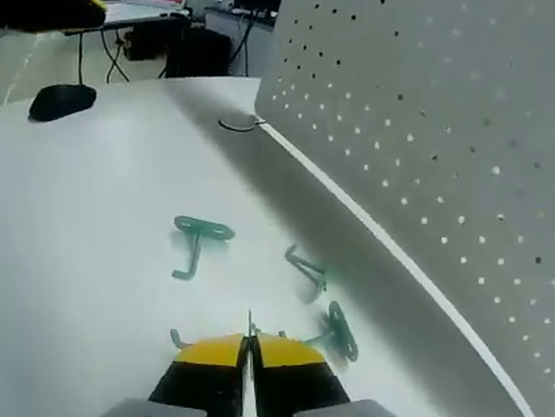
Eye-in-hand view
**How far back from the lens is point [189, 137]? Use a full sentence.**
The z-distance from the camera to point [189, 137] is 30.9 cm.

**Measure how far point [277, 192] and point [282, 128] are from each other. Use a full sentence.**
Point [277, 192] and point [282, 128] sit about 10.7 cm from each other.

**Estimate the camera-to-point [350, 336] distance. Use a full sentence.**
From the viewpoint of this photo, point [350, 336] is 16.0 cm away.

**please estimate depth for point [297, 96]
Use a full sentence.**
From the viewpoint of this photo, point [297, 96] is 31.0 cm away.

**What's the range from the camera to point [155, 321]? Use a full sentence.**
The estimated depth of point [155, 321] from the camera is 15.0 cm.

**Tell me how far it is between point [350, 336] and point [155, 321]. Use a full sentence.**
The segment joining point [350, 336] and point [155, 321] has a length of 12.1 cm.

